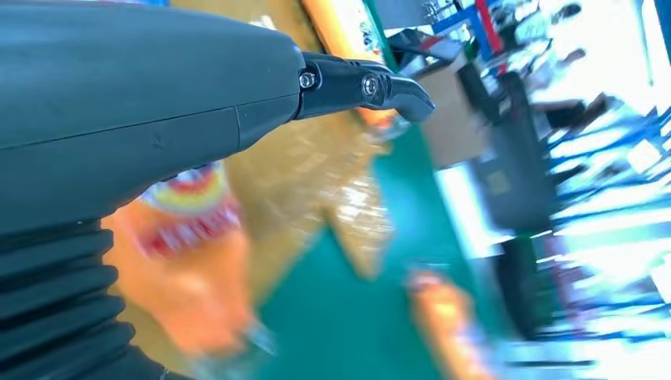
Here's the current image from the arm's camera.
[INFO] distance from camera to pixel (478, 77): 28.5 in.
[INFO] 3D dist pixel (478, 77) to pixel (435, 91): 3.6 in.
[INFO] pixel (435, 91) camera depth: 29.7 in.
